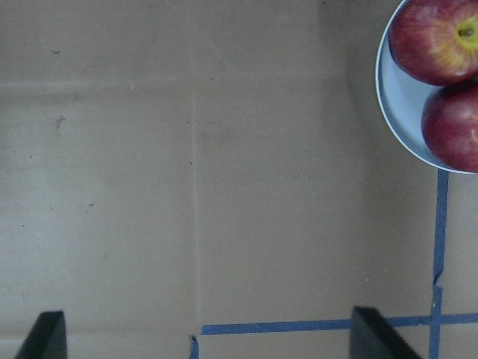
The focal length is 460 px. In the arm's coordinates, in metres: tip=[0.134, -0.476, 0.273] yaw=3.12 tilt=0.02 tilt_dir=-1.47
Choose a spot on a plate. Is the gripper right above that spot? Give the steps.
Plate: at (402, 94)
Going straight down, the gripper lands at: (185, 192)
Offset right in the picture ≈ 0.192 m
Offset up in the picture ≈ 0.086 m
Picture right, in the arm's axes = (cos(yaw), sin(yaw)) = (cos(3.12), sin(3.12)) = (-1.000, 0.022)
Picture up, in the arm's axes = (-sin(yaw), cos(yaw)) = (-0.022, -1.000)
Move = offset right × picture right + offset up × picture up = 0.192 × (-1.000, 0.022) + 0.086 × (-0.022, -1.000) = (-0.194, -0.082) m
New position = tip + move = (0.134, -0.476) + (-0.194, -0.082) = (-0.060, -0.558) m
Length of the move = √((-0.194)² + (-0.082)²) = 0.211 m
Lined up (within 0.02 m)? 0.211 ≥ 0.02, so no
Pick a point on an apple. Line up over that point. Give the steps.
Apple: at (440, 33)
Going straight down, the gripper lands at: (185, 192)
Offset right in the picture ≈ 0.190 m
Offset up in the picture ≈ 0.128 m
Picture right, in the arm's axes = (cos(yaw), sin(yaw)) = (cos(3.12), sin(3.12)) = (-1.000, 0.022)
Picture up, in the arm's axes = (-sin(yaw), cos(yaw)) = (-0.022, -1.000)
Move = offset right × picture right + offset up × picture up = 0.190 × (-1.000, 0.022) + 0.128 × (-0.022, -1.000) = (-0.193, -0.124) m
New position = tip + move = (0.134, -0.476) + (-0.193, -0.124) = (-0.059, -0.600) m
Length of the move = √((-0.193)² + (-0.124)²) = 0.229 m
Lined up to begin with (within 0.02 m)? 0.229 ≥ 0.02, so no
